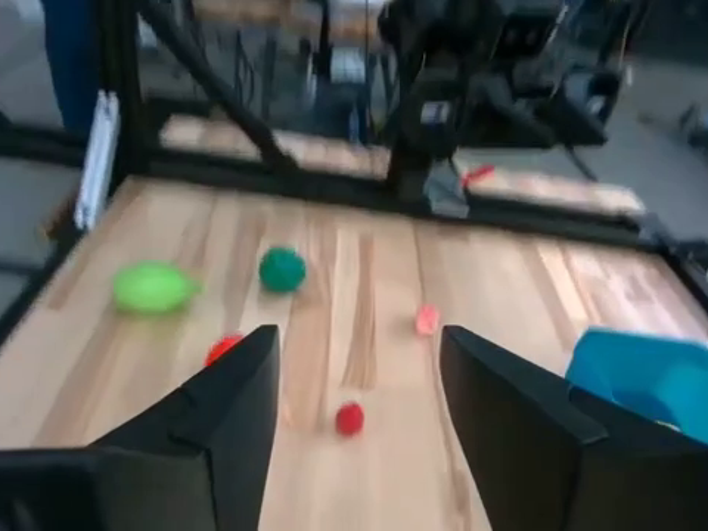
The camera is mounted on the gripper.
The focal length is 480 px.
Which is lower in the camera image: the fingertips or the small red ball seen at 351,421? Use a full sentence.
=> The small red ball seen at 351,421 is lower in the camera image.
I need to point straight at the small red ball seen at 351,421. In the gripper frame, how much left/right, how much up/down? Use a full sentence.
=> Aligning the claw with the small red ball seen at 351,421 in the tool frame takes 0.8cm right and 19.1cm down.
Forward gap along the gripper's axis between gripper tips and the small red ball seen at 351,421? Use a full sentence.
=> The fingertips would draw even with the small red ball seen at 351,421 after a forward move of 21.2cm.
